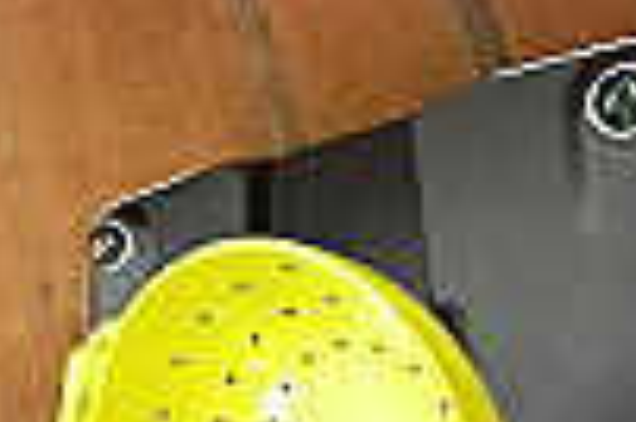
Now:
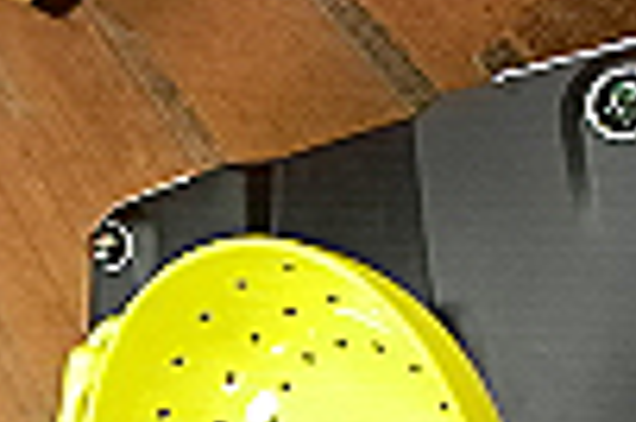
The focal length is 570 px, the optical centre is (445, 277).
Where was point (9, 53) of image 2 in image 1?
out of view
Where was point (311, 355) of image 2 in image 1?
moved
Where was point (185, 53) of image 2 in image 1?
out of view
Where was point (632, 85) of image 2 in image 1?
moved
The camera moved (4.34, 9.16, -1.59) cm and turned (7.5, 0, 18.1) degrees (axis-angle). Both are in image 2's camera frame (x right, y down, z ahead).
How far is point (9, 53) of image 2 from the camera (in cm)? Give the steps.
In image 1: out of view, so can't triangulate
Depth ≈ 116.4 cm
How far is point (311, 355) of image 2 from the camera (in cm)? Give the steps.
In image 1: it moved, so can't triangulate
Depth ≈ 17.2 cm
